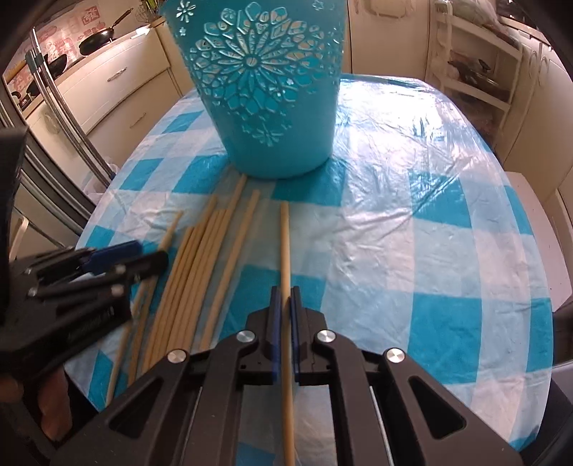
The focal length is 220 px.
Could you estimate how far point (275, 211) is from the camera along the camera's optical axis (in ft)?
0.542

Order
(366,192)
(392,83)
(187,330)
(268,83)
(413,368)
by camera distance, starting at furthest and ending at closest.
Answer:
(392,83) → (366,192) → (187,330) → (268,83) → (413,368)

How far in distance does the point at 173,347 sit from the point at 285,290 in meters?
0.085

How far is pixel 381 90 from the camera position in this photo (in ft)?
0.807

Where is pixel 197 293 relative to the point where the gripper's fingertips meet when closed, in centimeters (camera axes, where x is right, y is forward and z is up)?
(-6.1, 0.8, 0.1)

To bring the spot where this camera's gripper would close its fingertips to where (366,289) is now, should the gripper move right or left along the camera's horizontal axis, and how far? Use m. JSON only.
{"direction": "right", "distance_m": 0.047}

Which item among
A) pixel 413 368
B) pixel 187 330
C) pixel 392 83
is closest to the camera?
pixel 413 368

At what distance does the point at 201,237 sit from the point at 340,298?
0.361 ft

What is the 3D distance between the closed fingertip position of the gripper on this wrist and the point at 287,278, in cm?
1.4

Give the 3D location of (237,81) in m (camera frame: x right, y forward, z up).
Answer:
(-0.029, 0.103, 0.093)

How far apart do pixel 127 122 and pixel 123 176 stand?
103.7 centimetres

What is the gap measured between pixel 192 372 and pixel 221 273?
8.8 cm

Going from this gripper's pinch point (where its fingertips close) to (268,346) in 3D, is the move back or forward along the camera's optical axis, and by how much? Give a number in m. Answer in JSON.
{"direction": "back", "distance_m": 0.056}

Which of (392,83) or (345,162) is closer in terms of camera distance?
(345,162)

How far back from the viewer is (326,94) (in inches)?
4.91

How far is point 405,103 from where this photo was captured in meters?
0.222

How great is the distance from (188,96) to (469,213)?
0.470 metres

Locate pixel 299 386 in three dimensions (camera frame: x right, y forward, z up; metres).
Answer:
(0.007, 0.101, -0.080)

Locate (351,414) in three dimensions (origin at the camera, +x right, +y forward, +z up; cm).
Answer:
(1.6, 4.1, -4.4)

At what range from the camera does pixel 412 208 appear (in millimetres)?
146

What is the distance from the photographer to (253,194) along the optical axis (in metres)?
0.177

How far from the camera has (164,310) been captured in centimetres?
13.3

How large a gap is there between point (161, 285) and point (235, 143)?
12.2 centimetres

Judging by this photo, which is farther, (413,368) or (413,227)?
(413,227)

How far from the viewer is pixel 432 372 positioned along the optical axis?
0.290ft

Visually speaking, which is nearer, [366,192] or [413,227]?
[413,227]

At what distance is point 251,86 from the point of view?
105 mm
